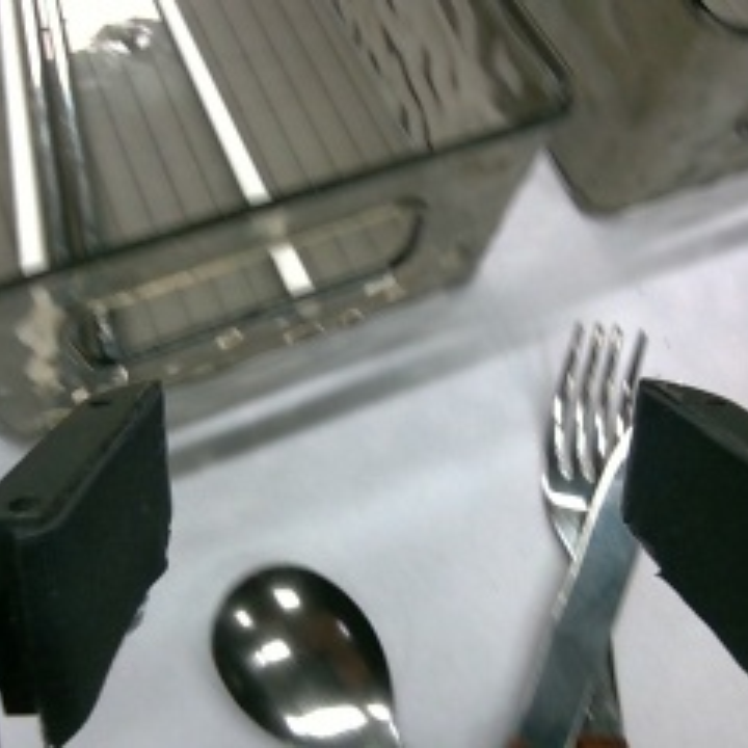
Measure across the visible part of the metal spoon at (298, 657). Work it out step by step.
Actual size ≈ 4.1 cm
Opposite edges: (213, 657), (384, 657)
Apparent size = 384 - 213 = 171 px
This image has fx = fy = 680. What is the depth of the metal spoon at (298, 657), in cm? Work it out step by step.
Distance = focal length * actual size / apparent size = 680 * 4.1 / 171 = 16.3 cm
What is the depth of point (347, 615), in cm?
16.5
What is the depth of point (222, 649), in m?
0.16
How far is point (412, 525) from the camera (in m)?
0.18
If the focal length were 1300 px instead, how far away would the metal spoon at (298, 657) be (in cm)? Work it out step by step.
Distance = focal length * actual size / apparent size = 1300 * 4.1 / 171 = 31.2 cm
